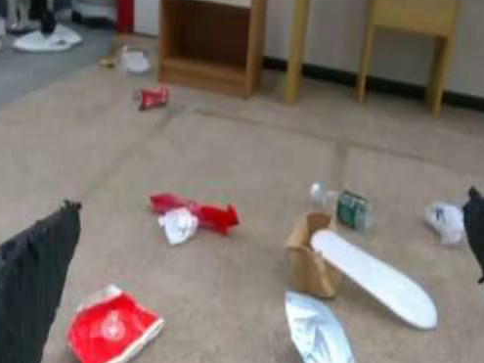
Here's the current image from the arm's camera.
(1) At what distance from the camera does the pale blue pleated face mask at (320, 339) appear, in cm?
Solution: 81.8 cm.
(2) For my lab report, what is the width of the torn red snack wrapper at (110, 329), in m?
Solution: Close to 0.135 m.
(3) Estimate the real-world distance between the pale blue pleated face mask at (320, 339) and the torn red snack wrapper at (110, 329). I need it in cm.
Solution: Somewhere around 35.3 cm.
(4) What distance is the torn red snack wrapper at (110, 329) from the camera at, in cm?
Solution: About 77.9 cm.
